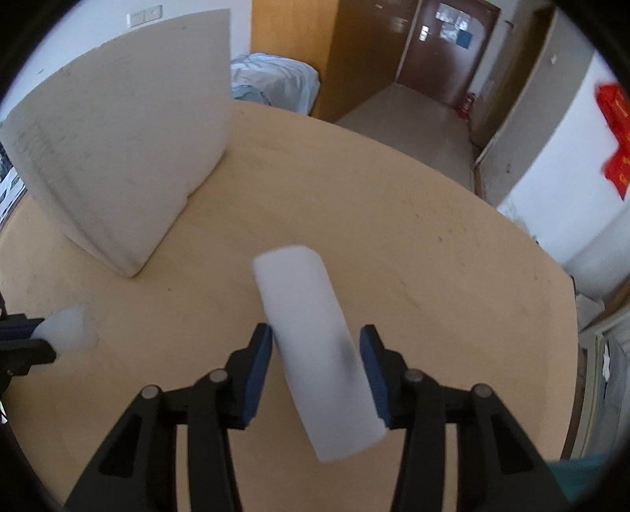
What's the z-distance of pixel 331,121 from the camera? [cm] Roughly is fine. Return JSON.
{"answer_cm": 162}

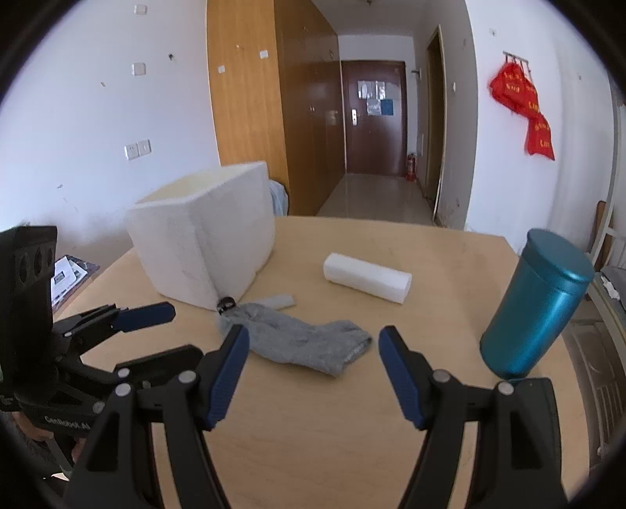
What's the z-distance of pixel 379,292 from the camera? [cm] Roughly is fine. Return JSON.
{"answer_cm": 30}

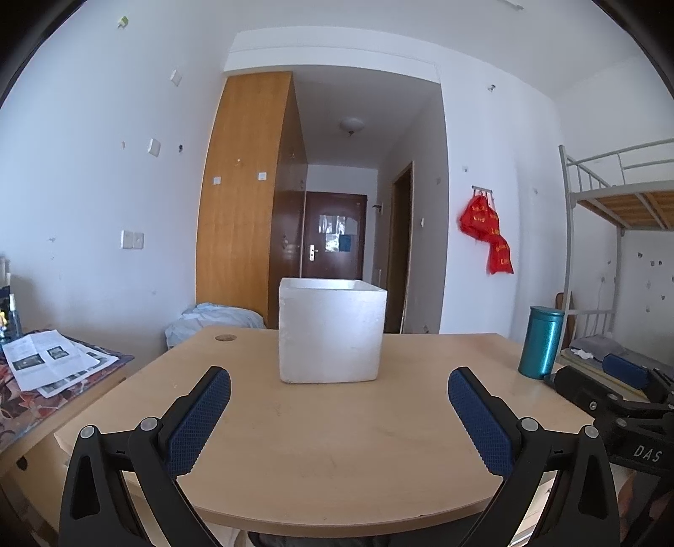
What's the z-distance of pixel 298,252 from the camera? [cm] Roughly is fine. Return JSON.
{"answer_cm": 370}

